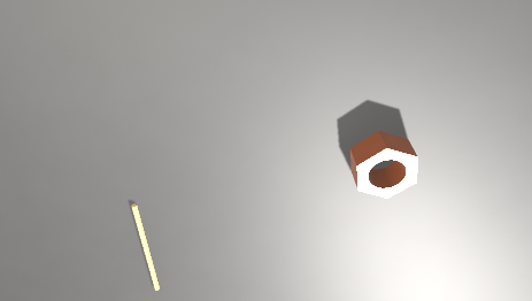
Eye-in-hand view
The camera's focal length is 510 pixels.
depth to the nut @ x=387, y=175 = 0.316 metres
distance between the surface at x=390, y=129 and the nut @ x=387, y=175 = 0.029 metres
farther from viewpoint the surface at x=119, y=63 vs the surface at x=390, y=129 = the surface at x=390, y=129
